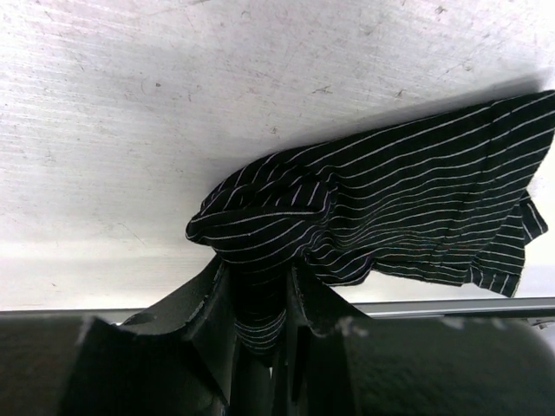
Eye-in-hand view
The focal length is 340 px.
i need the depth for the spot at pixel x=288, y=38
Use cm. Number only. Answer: 8.4
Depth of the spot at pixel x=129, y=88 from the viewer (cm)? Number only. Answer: 9.1
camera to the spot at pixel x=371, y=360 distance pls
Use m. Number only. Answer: 0.033
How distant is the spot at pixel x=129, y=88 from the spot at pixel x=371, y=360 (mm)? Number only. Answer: 89
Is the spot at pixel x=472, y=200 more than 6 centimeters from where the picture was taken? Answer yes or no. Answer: Yes
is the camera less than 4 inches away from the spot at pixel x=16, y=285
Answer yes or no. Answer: No
